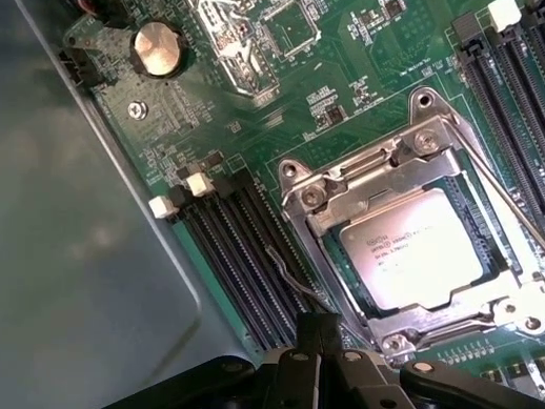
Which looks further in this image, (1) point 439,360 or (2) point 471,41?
(1) point 439,360

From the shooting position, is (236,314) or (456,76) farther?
(236,314)

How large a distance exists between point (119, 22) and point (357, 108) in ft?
0.325

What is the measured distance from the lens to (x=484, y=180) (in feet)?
0.471

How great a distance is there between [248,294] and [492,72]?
130 millimetres

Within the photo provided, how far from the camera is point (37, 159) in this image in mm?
149

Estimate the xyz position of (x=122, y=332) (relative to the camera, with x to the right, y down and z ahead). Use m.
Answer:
(-0.053, 0.045, 0.148)

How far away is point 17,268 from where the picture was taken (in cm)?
12.6

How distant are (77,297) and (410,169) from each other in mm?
122

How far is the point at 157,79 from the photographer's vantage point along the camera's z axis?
0.166 meters

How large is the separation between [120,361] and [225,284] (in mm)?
56

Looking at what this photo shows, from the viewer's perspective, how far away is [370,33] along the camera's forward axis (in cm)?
14.2

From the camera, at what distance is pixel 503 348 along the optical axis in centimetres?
16.2

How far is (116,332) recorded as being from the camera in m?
0.146

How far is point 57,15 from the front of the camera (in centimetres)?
18.1

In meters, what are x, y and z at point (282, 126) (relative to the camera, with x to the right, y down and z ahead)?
(0.004, -0.030, 0.162)

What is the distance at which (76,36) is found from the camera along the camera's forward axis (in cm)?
17.6

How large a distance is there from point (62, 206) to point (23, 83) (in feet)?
0.167

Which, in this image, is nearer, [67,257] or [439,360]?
[67,257]

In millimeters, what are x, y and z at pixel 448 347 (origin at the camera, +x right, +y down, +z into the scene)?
(73, 59, 168)

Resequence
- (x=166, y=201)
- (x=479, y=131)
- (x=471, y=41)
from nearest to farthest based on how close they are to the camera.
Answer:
1. (x=471, y=41)
2. (x=479, y=131)
3. (x=166, y=201)

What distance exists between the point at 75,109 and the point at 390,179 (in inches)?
5.20

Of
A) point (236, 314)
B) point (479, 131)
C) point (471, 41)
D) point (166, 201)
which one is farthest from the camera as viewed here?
point (236, 314)
